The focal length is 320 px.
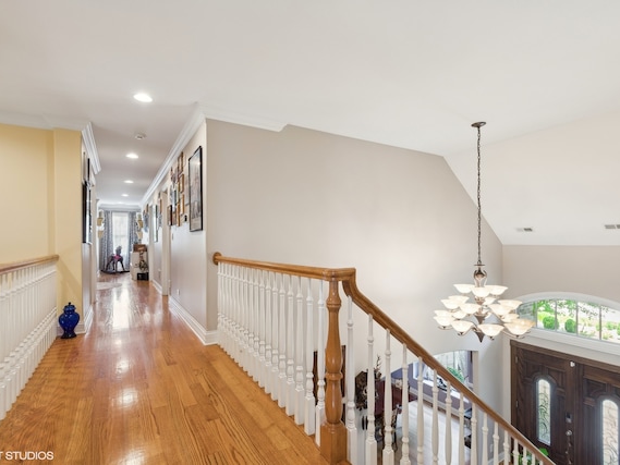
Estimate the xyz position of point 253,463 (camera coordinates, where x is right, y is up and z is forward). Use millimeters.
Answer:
(-276, -1127, 1579)

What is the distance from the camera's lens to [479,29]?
6.97 ft

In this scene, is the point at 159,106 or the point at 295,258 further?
the point at 295,258

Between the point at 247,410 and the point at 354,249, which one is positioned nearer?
the point at 247,410

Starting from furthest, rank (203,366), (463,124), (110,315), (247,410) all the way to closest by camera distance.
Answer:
(110,315) > (463,124) > (203,366) > (247,410)

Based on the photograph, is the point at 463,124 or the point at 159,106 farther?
the point at 463,124

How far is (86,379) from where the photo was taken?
2.52m

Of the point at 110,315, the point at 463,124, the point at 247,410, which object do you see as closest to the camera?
the point at 247,410

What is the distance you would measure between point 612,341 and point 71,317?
24.6 feet

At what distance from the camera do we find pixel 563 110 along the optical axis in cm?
342

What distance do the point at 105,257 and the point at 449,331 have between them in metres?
11.6

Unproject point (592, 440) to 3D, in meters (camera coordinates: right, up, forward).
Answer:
(4.51, -3.33, 5.13)

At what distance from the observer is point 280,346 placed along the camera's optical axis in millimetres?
2080

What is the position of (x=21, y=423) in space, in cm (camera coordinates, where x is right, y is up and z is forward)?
(-167, -111, 189)

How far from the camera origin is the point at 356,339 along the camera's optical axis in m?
4.17

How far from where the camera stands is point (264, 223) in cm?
371

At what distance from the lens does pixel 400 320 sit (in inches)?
191

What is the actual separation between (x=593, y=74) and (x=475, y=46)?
1.22 metres

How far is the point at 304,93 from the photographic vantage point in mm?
3038

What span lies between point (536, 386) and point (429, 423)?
210 cm

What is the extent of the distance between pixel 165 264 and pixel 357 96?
4.98 meters

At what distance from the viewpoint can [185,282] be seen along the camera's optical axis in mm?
4370

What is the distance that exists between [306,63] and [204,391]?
101 inches
